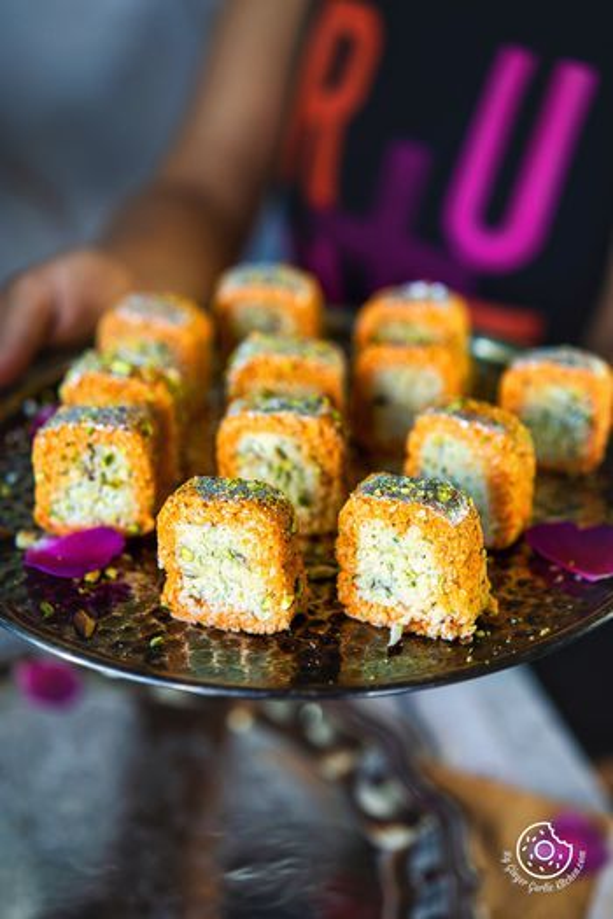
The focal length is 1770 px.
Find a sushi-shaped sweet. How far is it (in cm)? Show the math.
Position in the image: (412, 557)
Edge pixels: (363, 482), (466, 638)
Apparent size = √((466 - 363)² + (638 - 482)²) = 187 px
True size ≈ 4.0 cm
Depth = focal length × true size / apparent size = 1770 × 4.0 / 187 = 37.9 cm
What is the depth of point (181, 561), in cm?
37.8
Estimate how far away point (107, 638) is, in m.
0.369
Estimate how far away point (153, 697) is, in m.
0.514
